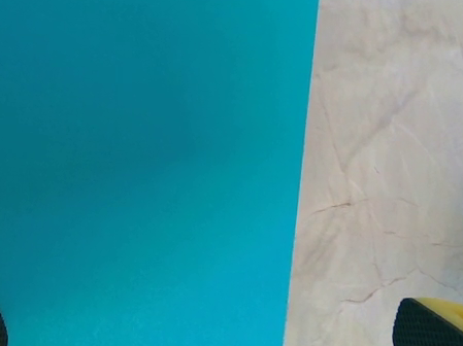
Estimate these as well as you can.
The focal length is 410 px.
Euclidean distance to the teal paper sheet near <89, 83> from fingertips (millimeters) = 61
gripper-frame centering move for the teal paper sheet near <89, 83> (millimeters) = left 26, up 47
